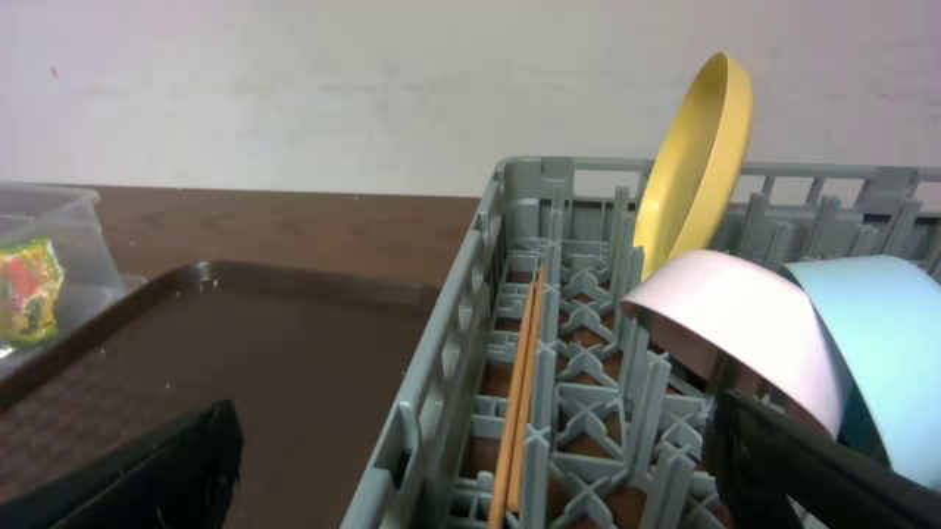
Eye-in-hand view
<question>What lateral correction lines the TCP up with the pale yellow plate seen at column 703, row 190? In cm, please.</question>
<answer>13.5 cm to the right.</answer>
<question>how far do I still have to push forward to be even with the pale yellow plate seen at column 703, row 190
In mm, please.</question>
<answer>195 mm.</answer>
